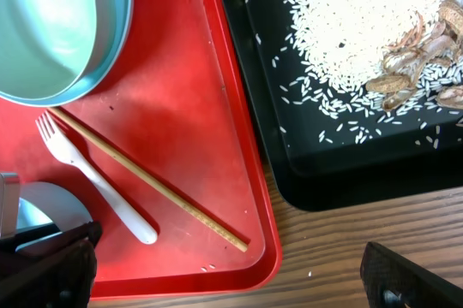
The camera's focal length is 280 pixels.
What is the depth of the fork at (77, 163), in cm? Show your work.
True size ≈ 15.6 cm
Edges: (37, 120), (150, 243)
Apparent size = √((150 − 37)² + (243 − 120)²) = 167 px
Depth = focal length × true size ÷ apparent size = 280 × 15.6 ÷ 167 = 26.2 cm
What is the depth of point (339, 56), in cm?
19.0
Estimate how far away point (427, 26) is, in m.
0.172
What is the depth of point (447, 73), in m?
0.181
